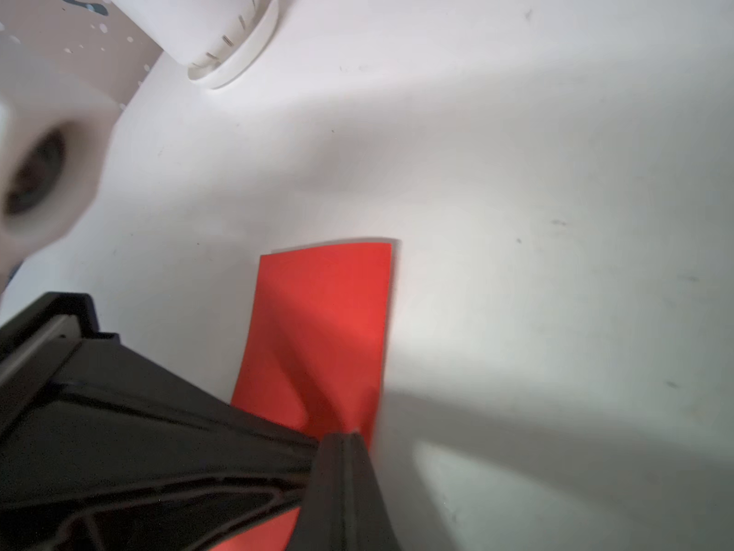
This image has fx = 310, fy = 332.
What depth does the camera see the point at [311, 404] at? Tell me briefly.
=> Maybe 12.2cm.
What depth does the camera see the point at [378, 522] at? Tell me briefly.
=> Maybe 6.4cm.
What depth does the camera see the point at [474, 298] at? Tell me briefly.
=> Maybe 11.0cm.
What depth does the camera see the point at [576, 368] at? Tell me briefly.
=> Maybe 9.2cm.
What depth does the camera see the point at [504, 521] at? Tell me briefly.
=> Maybe 8.7cm.
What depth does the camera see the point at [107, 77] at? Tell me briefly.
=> Maybe 47.7cm.
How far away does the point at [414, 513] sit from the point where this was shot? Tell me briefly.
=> 9.7cm, roughly.
